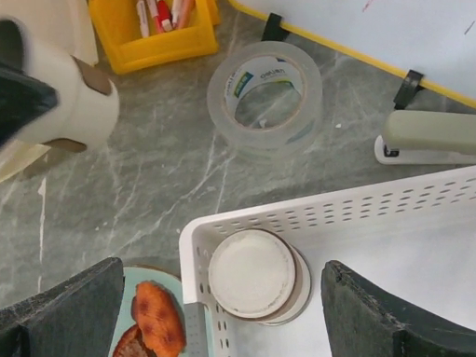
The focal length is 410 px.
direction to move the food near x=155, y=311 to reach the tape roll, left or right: right
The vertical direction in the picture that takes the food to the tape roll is up.
